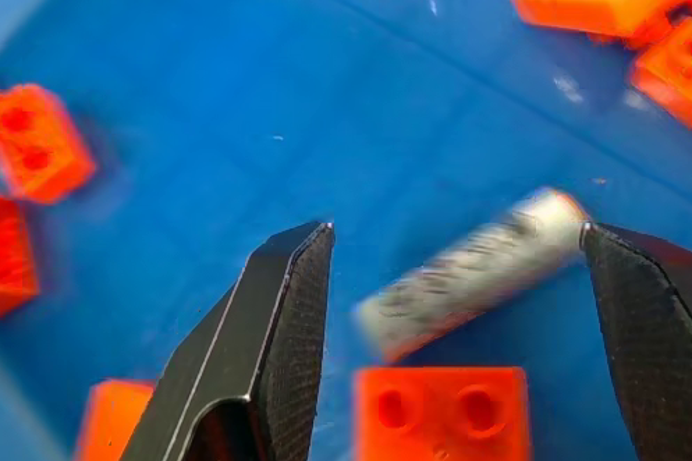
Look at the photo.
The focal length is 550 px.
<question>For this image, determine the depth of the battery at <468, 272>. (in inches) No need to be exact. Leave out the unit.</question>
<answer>4</answer>
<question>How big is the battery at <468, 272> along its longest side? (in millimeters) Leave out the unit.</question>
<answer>53</answer>
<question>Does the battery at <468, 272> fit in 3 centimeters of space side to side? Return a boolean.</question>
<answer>True</answer>
